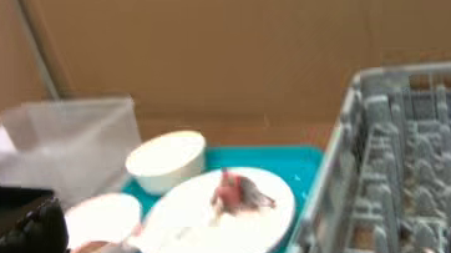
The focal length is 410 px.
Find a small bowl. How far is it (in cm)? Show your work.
Location: (151, 167)
Endpoints: (136, 177), (204, 140)
Span in pixels = √((204 - 136)² + (177 - 140)²) = 77 px
Real span ≈ 11.1 cm
Distance from the camera = focal length · real span / span in pixels = 410 · 11.1 / 77 = 59.1 cm
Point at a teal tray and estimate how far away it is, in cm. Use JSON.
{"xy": [292, 161], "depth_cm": 59.8}
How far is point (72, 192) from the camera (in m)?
0.596
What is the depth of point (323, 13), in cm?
64.1
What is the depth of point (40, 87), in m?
1.090
